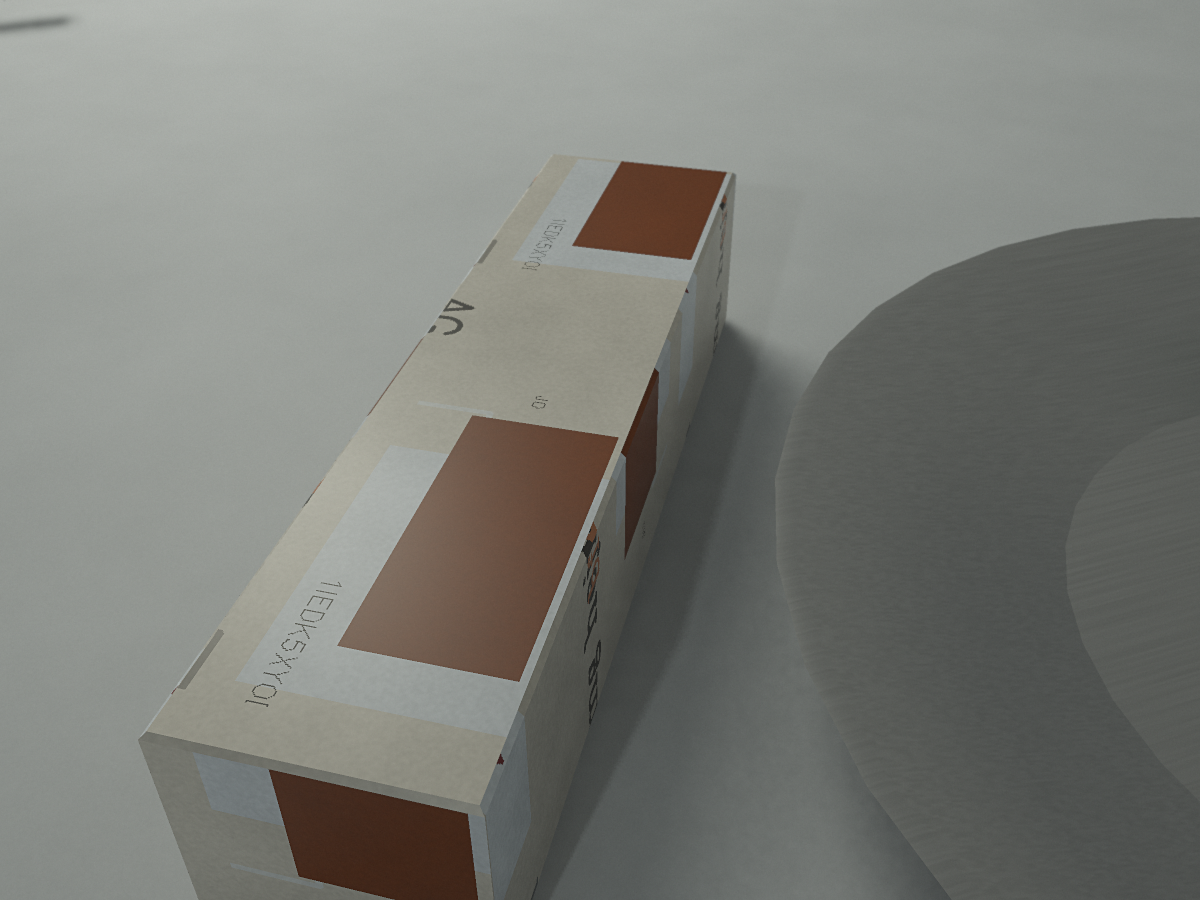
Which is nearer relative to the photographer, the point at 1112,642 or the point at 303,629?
the point at 303,629

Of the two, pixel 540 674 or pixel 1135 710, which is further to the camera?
pixel 1135 710

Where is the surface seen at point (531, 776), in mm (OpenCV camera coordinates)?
(-8, 40, 145)

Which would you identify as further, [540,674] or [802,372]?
[802,372]

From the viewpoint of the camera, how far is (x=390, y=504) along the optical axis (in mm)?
165

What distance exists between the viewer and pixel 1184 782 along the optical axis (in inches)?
6.58

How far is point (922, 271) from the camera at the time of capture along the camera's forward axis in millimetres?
293

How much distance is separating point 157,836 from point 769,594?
0.339ft

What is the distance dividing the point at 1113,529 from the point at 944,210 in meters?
0.14

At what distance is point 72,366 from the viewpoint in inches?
10.27

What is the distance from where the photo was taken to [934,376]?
0.23 metres

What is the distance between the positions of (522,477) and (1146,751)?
0.10m

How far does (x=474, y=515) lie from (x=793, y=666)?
0.06 m

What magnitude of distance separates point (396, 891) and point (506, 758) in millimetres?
24

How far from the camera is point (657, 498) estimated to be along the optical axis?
0.21 meters

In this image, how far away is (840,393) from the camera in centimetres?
21.7

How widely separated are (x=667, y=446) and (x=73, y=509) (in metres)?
0.11

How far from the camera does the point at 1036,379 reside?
0.774 feet

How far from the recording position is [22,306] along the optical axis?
28.2 centimetres

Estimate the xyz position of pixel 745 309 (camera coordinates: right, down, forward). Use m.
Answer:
(0.035, -0.033, 0.279)

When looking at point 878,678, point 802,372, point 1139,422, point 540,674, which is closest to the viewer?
point 540,674

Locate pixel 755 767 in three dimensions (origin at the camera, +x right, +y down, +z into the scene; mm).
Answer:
(23, 47, 174)

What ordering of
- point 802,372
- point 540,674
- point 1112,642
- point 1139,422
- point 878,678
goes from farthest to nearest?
point 802,372
point 1139,422
point 1112,642
point 878,678
point 540,674
